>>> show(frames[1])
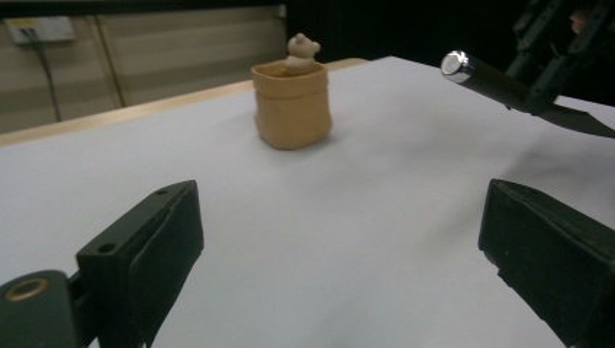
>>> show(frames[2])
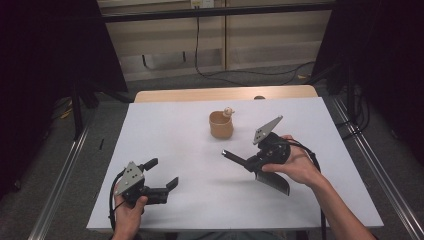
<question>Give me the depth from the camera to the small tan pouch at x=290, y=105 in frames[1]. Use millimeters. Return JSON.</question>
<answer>{"answer_mm": 305}</answer>
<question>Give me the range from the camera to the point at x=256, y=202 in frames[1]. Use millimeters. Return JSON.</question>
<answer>{"answer_mm": 262}</answer>
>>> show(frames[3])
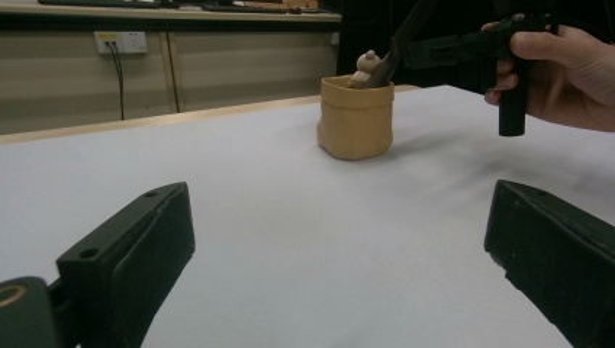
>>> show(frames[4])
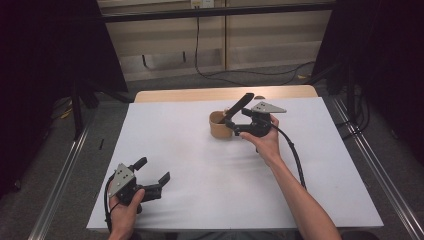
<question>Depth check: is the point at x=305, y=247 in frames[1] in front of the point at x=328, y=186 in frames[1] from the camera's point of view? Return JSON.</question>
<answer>{"answer": true}</answer>
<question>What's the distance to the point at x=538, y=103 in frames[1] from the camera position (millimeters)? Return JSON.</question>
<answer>{"answer_mm": 229}</answer>
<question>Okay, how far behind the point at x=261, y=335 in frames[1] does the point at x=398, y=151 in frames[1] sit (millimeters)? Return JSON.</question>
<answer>{"answer_mm": 169}</answer>
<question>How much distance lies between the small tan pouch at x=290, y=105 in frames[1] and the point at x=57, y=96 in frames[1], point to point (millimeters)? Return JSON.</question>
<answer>{"answer_mm": 1318}</answer>
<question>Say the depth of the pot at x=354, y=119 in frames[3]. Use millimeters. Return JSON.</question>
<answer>{"answer_mm": 315}</answer>
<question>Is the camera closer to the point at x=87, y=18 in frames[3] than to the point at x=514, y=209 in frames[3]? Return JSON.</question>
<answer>{"answer": false}</answer>
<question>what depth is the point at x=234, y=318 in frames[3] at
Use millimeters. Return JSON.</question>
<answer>{"answer_mm": 170}</answer>
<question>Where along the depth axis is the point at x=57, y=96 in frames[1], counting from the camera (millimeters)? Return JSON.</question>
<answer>{"answer_mm": 1195}</answer>
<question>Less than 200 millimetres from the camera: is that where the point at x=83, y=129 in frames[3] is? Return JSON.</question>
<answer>{"answer": false}</answer>
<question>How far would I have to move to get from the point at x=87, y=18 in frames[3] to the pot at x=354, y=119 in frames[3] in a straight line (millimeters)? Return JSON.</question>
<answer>{"answer_mm": 1258}</answer>
